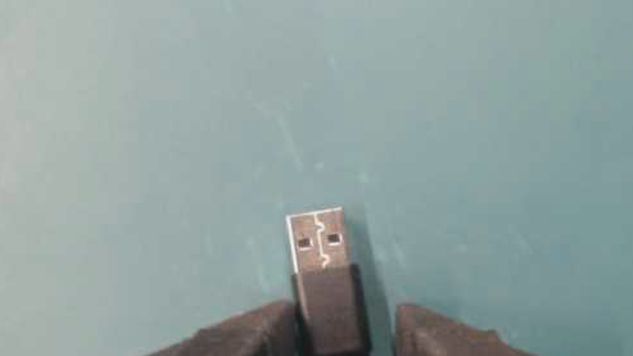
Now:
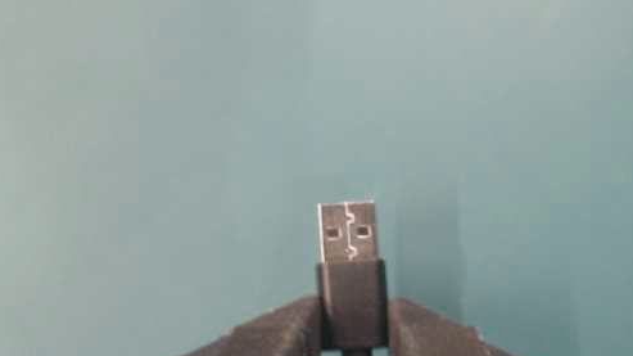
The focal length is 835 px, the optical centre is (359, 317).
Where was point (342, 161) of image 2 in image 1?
out of view
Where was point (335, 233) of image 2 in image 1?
moved
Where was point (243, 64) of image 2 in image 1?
out of view
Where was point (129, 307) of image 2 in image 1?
[50, 105]
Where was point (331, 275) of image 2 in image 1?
moved
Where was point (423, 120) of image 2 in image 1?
out of view
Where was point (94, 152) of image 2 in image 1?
out of view
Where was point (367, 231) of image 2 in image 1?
moved
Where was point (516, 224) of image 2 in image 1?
out of view
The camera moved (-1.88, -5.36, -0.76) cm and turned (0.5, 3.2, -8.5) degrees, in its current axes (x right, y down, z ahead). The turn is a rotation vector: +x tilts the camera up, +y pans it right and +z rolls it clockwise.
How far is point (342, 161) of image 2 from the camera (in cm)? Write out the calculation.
In image 1: out of view, so can't triangulate
Estimated depth: about 19.5 cm
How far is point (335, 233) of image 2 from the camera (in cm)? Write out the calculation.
In image 1: it moved, so can't triangulate
Estimated depth: about 16.7 cm
